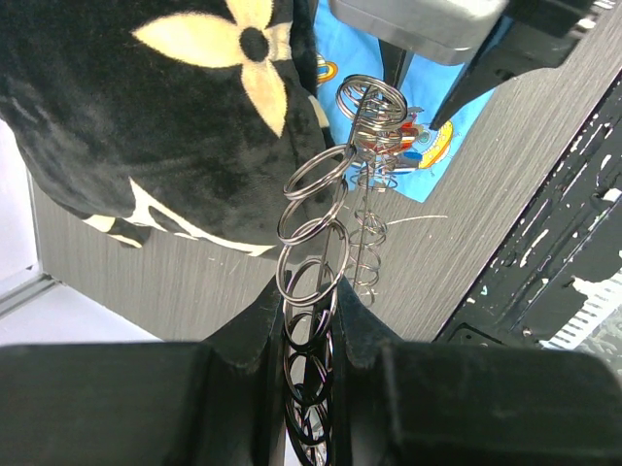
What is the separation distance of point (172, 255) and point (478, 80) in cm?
53.9

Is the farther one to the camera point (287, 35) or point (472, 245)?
point (472, 245)

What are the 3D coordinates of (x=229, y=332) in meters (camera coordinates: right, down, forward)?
(-0.018, 0.022, 0.084)

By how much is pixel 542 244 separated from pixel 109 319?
0.773 m

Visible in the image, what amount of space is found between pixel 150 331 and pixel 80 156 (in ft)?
1.656

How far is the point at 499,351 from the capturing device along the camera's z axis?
34 mm

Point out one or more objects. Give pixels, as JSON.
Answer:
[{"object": "keyring", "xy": [313, 234]}]

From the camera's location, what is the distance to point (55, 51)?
25.8cm

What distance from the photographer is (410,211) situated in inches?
17.10

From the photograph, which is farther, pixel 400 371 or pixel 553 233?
pixel 553 233

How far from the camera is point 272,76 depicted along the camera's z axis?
31.9cm

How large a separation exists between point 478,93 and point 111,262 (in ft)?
2.208

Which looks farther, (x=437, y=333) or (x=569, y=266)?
(x=437, y=333)

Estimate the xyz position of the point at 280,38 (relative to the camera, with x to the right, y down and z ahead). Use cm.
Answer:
(-2.6, -16.6, 32.0)

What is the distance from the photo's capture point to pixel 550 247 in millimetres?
393

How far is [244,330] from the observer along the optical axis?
3.38 inches

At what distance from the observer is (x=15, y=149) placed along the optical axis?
2.101 ft

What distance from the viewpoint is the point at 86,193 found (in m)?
0.349
